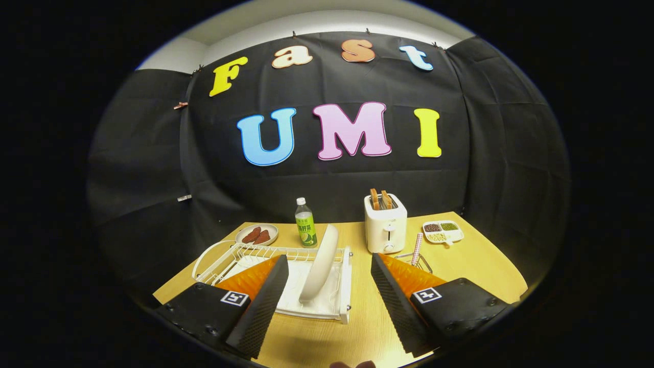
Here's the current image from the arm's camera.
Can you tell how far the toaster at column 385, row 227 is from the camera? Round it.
Close to 44 cm.
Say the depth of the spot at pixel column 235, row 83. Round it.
Somewhere near 63 cm.
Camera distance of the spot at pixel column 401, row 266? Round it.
It's about 11 cm away.
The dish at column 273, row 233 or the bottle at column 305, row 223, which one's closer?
The bottle, by the look of it.
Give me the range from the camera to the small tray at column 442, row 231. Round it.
51 cm, roughly.
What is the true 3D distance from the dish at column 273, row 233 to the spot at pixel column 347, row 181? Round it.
That's roughly 43 cm.
